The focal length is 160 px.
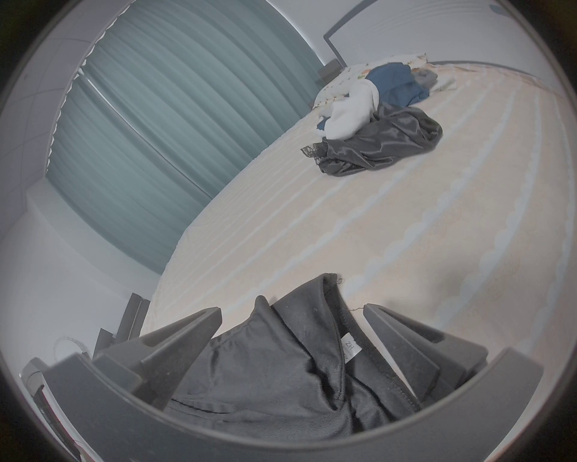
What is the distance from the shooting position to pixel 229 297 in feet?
0.886

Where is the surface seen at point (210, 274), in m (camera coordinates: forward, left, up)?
(0.382, 0.205, -0.116)

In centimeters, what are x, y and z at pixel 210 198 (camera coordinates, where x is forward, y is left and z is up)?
(151.9, 81.7, 34.2)

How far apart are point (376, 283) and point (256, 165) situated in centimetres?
89.4

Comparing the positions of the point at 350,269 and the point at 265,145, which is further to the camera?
the point at 265,145

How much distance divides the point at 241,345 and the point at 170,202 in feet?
5.901

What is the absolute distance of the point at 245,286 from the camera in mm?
259

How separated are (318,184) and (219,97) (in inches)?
55.82

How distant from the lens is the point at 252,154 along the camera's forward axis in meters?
1.376

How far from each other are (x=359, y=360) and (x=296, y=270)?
0.132m

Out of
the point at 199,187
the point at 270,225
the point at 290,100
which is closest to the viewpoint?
the point at 270,225

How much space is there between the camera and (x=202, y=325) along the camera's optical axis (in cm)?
6.7

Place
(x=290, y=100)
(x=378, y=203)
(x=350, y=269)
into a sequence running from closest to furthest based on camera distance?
1. (x=350, y=269)
2. (x=378, y=203)
3. (x=290, y=100)

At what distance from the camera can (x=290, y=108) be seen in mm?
1213

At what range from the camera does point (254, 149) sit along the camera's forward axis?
53.43 inches

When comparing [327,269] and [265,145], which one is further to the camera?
[265,145]

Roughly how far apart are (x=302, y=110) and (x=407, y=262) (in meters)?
1.614

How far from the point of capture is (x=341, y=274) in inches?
6.56

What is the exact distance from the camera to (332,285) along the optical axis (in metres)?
0.160

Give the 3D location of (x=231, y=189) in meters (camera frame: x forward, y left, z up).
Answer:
(0.927, 0.353, 0.258)

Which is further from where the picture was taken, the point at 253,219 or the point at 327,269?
the point at 253,219

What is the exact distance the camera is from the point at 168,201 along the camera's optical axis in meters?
1.416

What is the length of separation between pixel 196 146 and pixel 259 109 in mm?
663
